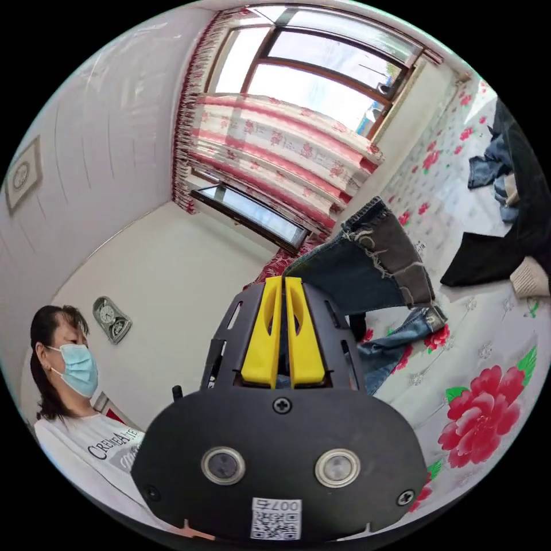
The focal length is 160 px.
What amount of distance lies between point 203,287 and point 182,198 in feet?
6.80

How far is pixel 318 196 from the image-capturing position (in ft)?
6.60

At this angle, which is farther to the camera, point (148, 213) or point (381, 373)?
point (148, 213)

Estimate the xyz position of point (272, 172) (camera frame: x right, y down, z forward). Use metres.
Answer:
(-0.044, -1.542, 2.010)

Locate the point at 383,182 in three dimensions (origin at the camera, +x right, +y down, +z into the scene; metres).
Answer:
(1.374, -1.241, 1.558)

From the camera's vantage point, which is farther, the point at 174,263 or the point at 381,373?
the point at 174,263

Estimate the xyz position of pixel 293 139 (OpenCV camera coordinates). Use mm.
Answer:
(217, -1788, 1584)

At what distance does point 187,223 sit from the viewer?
2.85m

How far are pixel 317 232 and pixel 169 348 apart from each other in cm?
265.1

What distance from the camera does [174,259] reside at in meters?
2.38

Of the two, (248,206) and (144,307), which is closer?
(144,307)

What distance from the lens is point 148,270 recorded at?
210.8cm

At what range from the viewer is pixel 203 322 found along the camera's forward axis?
206.6 cm

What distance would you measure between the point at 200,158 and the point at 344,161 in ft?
7.29

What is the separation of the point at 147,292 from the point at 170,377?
1261mm

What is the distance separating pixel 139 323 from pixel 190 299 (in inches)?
32.55

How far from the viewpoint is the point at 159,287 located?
2064 millimetres

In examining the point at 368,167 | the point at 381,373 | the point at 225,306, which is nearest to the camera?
the point at 381,373

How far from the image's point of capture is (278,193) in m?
2.17

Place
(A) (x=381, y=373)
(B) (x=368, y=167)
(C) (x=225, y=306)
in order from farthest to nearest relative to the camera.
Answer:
(C) (x=225, y=306)
(B) (x=368, y=167)
(A) (x=381, y=373)

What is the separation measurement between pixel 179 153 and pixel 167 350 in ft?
10.44

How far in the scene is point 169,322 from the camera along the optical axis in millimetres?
1889

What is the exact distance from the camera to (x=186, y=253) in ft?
8.25
